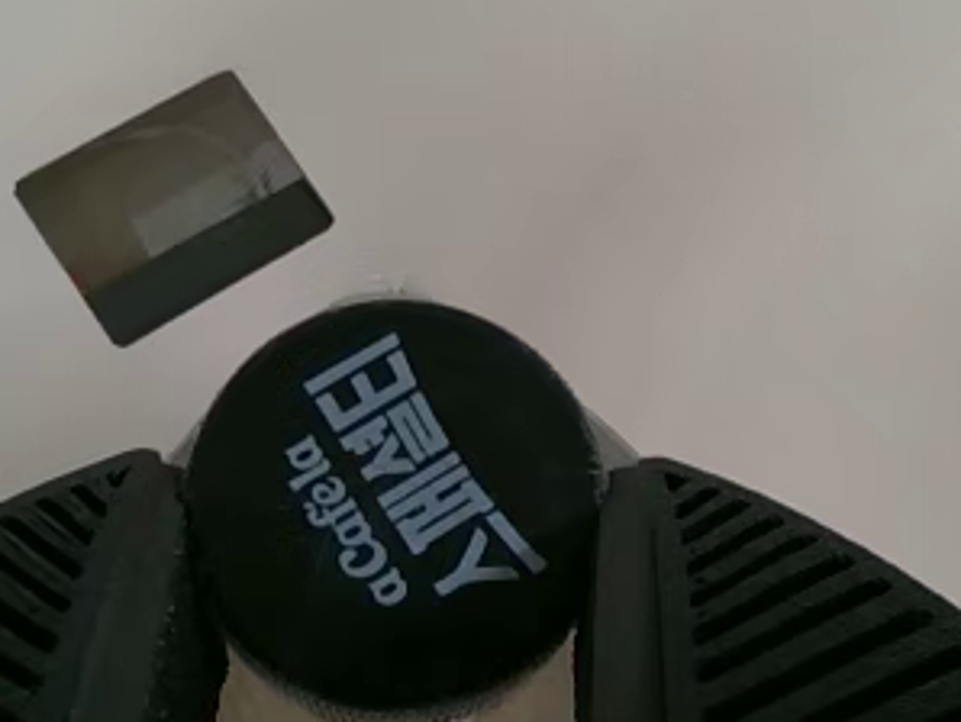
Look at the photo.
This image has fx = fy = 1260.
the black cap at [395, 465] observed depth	11.9 centimetres
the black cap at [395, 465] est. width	3.8 centimetres
